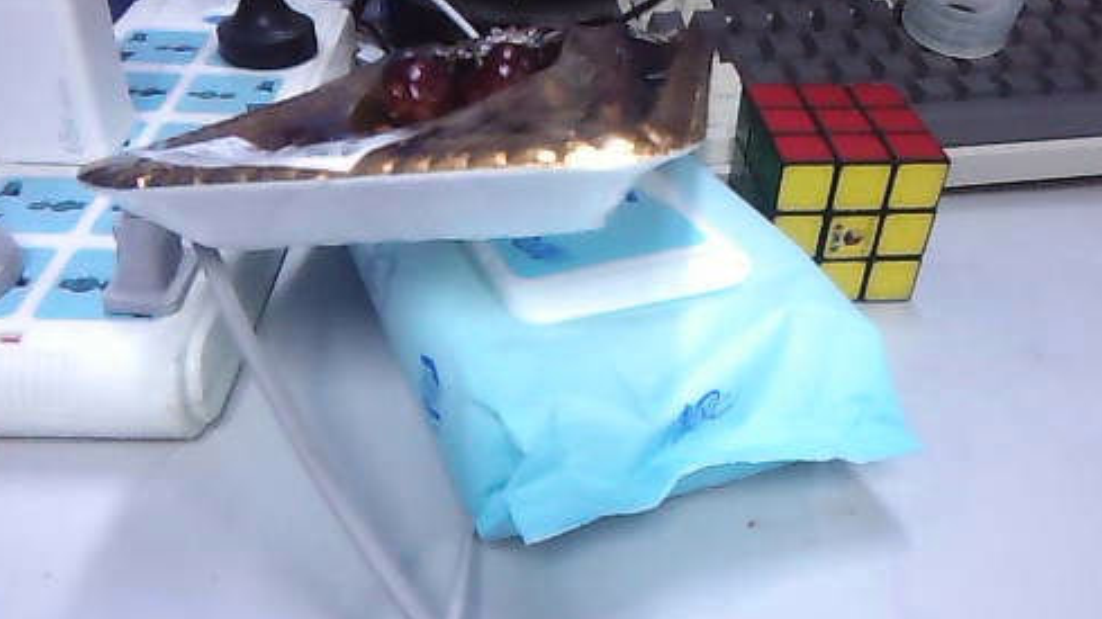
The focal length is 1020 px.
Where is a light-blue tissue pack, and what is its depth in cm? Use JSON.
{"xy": [567, 424], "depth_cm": 24.4}
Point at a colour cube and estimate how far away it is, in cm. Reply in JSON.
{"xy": [842, 165], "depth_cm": 31.7}
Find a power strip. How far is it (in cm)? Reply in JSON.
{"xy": [37, 365], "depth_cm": 27.0}
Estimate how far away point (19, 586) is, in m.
0.251
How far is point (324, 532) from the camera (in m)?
0.266
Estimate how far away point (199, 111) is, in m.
0.390
